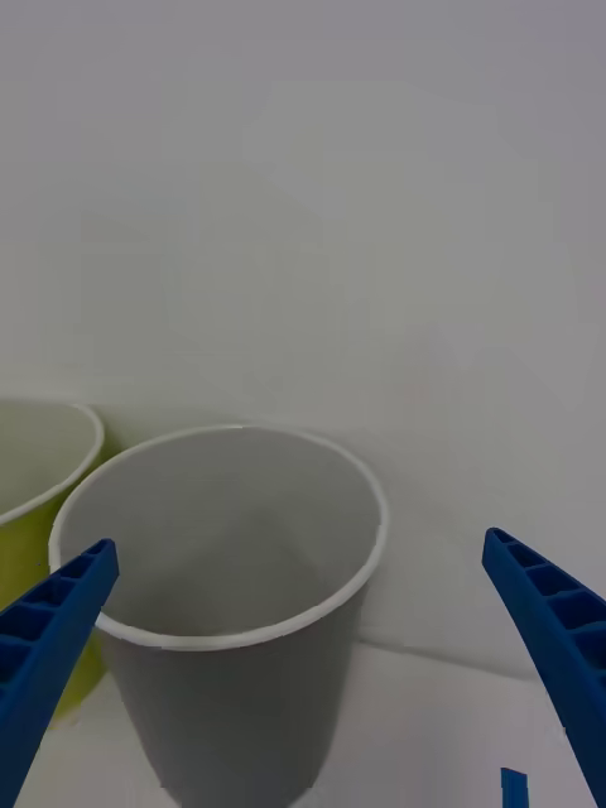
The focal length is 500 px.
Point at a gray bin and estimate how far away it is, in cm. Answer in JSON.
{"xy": [232, 657], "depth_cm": 23.7}
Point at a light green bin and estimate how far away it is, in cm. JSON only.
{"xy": [30, 505], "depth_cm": 31.7}
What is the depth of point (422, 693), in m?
0.446
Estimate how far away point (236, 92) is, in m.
0.314
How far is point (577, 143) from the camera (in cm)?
27.7
